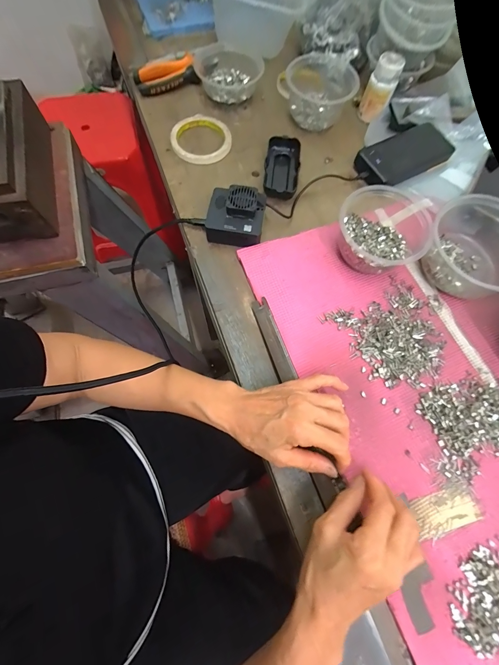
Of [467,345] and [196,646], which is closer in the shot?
[467,345]

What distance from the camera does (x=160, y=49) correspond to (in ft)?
1.768

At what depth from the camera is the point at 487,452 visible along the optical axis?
13.06 inches

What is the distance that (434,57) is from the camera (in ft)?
1.562

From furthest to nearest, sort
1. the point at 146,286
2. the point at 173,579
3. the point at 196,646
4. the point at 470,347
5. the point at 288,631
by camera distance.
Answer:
the point at 146,286, the point at 173,579, the point at 196,646, the point at 470,347, the point at 288,631

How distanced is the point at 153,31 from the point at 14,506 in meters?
0.772

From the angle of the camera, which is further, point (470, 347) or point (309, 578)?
point (470, 347)

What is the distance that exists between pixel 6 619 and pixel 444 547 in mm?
377

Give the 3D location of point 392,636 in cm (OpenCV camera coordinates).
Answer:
(14.1, 29.8, 28.3)

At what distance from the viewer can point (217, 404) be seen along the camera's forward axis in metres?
0.305

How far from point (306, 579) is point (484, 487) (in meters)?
0.228

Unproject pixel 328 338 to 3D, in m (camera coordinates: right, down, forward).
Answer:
(0.102, 0.008, 0.371)

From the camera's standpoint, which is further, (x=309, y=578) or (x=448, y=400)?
(x=448, y=400)

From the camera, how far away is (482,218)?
16.61 inches

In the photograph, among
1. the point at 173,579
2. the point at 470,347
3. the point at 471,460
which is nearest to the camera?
the point at 471,460

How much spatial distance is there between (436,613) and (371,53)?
79.3cm

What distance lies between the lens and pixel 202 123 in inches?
18.97

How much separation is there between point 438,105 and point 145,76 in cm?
49.7

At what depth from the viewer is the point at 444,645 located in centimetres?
27.3

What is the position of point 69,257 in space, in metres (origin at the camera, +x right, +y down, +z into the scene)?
(-0.274, -0.114, 0.440)

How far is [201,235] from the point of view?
0.418m

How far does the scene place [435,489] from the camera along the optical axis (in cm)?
31.8

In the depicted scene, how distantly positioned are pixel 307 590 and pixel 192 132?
61.5 centimetres
